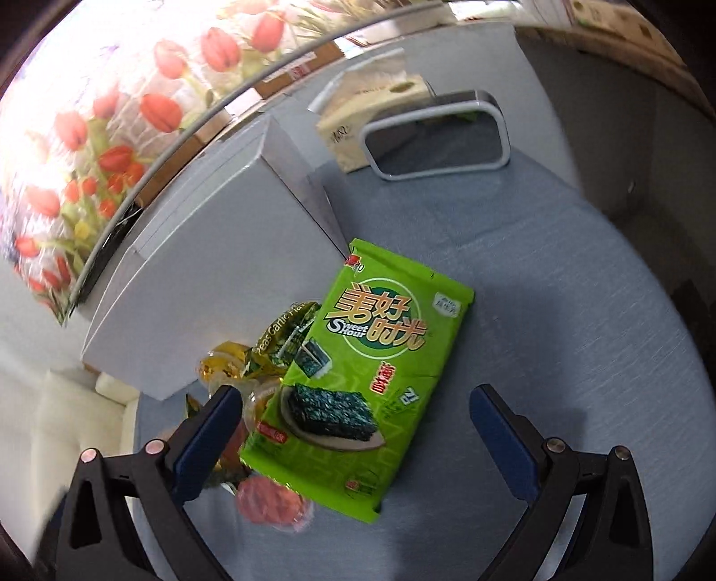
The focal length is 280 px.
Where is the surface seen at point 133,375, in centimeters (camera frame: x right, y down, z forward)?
(-23.5, 7.2, 21.8)

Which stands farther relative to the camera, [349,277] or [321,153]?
[321,153]

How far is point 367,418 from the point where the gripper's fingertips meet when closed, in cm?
1.8

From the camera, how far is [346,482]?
11.3 cm

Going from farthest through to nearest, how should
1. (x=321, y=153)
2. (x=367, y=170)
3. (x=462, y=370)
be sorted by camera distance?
(x=321, y=153) > (x=367, y=170) > (x=462, y=370)

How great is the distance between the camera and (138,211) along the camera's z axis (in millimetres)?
474

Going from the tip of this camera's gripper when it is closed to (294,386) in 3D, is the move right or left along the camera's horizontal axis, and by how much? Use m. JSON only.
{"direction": "left", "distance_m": 0.029}

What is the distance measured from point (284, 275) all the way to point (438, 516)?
0.173 meters

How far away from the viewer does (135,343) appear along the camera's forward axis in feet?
0.610

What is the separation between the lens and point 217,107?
12.97 inches

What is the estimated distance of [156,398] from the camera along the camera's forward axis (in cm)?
26.1

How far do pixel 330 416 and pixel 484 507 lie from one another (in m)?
0.091

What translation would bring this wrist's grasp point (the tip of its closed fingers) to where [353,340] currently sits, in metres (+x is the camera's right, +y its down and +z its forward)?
(-0.001, -0.021, 0.005)

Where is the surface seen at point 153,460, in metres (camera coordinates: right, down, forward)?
(-0.057, 0.043, 0.054)

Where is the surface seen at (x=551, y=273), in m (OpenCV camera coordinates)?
(0.124, -0.022, 0.138)

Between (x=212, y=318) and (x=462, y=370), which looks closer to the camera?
(x=462, y=370)

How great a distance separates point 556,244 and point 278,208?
180 mm

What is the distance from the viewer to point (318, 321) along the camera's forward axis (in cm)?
13.6

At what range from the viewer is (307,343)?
133 mm

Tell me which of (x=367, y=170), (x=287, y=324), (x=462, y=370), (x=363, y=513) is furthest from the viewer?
(x=367, y=170)

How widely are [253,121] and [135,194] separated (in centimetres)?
27.1

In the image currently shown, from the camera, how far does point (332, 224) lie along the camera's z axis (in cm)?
22.0

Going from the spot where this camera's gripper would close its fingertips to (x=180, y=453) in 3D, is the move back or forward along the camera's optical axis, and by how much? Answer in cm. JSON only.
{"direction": "back", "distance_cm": 6.8}

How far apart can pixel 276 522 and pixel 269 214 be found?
18.6 centimetres

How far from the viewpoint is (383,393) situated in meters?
0.127

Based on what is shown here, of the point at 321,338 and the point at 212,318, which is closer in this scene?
the point at 321,338
